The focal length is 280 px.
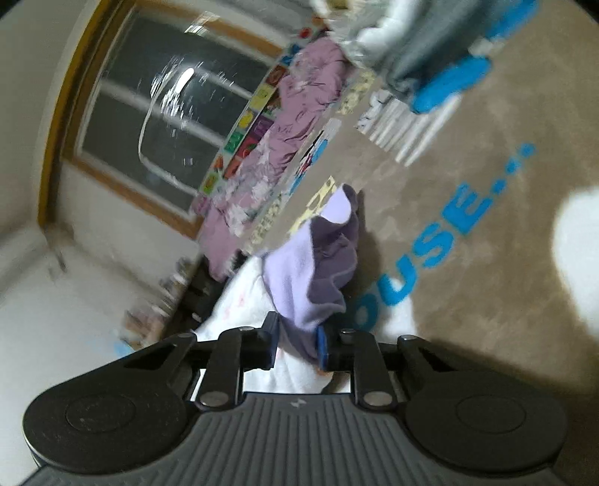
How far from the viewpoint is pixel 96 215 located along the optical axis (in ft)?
6.543

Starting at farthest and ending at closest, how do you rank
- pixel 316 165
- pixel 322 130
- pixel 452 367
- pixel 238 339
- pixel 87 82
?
pixel 87 82 → pixel 322 130 → pixel 316 165 → pixel 238 339 → pixel 452 367

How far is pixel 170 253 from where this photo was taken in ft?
7.089

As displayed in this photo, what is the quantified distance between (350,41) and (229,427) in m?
0.363

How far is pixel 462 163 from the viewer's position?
14.4 cm

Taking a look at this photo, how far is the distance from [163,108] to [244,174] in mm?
830

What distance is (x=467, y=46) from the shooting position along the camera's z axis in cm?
18.7

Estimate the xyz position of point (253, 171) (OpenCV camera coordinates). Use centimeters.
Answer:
(-25.8, -48.3, 159.5)

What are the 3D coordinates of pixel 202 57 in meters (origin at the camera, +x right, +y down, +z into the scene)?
(-0.636, -1.321, 1.467)

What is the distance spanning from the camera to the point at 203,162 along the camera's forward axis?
1.814 meters

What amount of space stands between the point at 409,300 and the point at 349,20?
938mm

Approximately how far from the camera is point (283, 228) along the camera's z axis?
56.9 centimetres

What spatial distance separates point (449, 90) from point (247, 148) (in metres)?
1.687

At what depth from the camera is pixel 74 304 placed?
1681 millimetres

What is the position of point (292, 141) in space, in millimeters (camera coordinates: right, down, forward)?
(-19, -567, 1346)

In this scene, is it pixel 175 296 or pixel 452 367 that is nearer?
pixel 452 367

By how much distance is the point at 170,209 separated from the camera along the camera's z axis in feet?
6.667

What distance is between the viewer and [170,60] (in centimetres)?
146.2

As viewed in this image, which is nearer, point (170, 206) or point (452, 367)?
point (452, 367)

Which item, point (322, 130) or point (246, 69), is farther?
point (246, 69)

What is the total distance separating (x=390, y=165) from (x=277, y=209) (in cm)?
58.0

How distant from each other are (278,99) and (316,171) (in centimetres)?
127.1

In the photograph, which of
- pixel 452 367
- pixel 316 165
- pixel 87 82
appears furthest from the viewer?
pixel 87 82
